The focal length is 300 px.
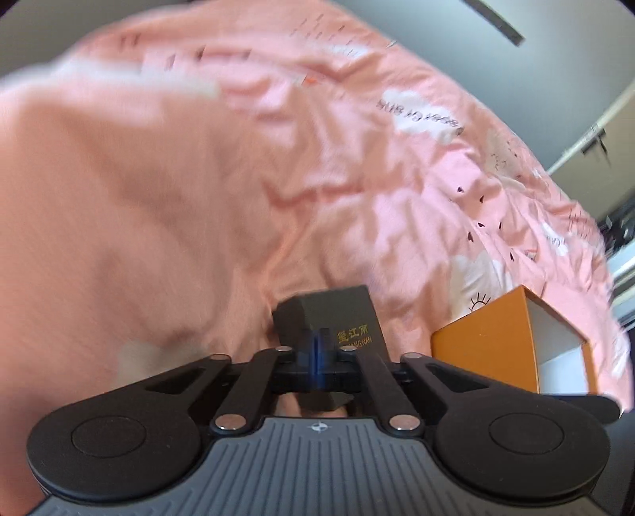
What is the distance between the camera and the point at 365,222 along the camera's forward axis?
0.265m

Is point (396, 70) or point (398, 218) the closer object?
point (398, 218)

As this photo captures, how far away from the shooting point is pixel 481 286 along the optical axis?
1.058 ft

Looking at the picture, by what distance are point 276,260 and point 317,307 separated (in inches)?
2.62

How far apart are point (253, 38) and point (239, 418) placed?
1.775 ft

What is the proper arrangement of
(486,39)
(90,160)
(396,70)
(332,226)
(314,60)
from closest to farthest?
(90,160) → (332,226) → (314,60) → (396,70) → (486,39)

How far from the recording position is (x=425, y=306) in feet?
0.856

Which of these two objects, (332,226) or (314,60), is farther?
(314,60)

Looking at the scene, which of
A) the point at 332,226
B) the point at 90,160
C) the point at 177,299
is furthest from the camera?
the point at 332,226

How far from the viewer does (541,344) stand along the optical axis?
27.5 cm

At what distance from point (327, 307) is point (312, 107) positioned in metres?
0.213

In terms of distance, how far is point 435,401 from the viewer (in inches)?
2.70

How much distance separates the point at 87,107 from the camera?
0.289ft

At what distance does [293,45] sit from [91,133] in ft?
1.471

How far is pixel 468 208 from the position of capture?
16.94 inches

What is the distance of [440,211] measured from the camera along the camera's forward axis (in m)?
0.330

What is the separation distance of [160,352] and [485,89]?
2000 millimetres

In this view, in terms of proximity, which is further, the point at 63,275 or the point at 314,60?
the point at 314,60

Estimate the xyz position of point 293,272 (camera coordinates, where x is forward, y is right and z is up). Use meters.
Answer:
(0.219, -0.018, -0.005)

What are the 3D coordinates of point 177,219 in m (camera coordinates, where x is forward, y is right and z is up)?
(0.132, -0.068, 0.022)

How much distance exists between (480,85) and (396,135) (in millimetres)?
1531

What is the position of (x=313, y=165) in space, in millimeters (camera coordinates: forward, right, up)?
(260, -4, 91)

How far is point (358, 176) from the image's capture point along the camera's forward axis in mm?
292
